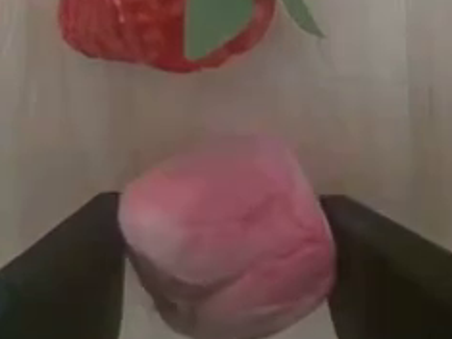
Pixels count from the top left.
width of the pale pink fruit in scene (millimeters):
30
